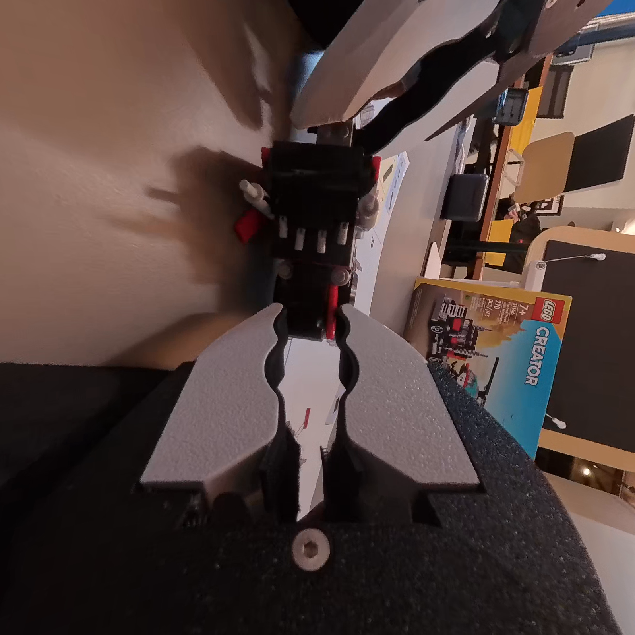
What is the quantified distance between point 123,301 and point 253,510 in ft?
0.234

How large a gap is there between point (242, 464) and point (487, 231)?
1.875m

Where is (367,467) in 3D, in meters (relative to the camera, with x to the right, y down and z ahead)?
(0.011, 0.032, 0.068)

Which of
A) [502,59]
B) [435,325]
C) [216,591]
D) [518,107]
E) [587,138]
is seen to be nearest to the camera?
[216,591]

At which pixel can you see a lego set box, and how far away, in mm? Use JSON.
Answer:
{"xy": [513, 339], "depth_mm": 416}

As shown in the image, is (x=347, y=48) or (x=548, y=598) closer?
(x=548, y=598)

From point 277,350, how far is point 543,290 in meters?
0.532

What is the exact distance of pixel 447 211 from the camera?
0.578 meters

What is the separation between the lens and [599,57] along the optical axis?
424.9 centimetres

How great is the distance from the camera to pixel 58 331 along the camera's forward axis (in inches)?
3.30

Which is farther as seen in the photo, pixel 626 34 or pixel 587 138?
pixel 587 138

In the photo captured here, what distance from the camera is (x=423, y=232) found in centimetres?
46.5

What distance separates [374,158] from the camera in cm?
13.0

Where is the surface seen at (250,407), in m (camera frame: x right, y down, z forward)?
(-0.017, 0.023, 0.079)

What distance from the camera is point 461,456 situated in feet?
0.223

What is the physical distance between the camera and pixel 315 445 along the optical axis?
0.832 ft

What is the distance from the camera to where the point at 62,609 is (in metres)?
0.045

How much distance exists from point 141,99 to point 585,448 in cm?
63.3
